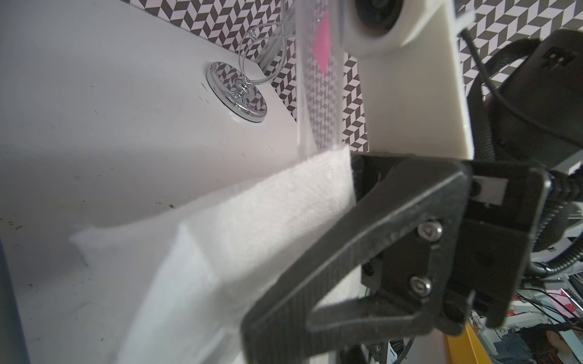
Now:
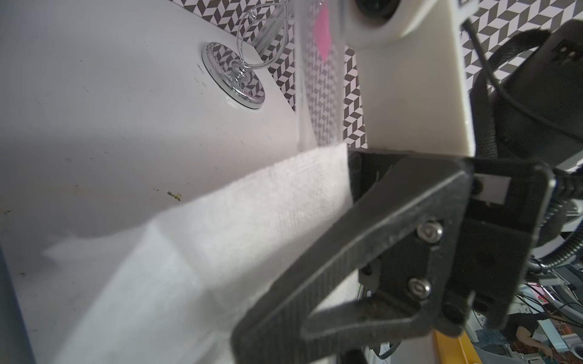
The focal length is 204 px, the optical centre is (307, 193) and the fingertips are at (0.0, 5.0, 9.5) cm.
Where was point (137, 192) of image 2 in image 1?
[139, 205]
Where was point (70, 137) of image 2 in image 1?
[76, 155]
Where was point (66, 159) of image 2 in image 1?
[73, 177]
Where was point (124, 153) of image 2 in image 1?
[128, 168]
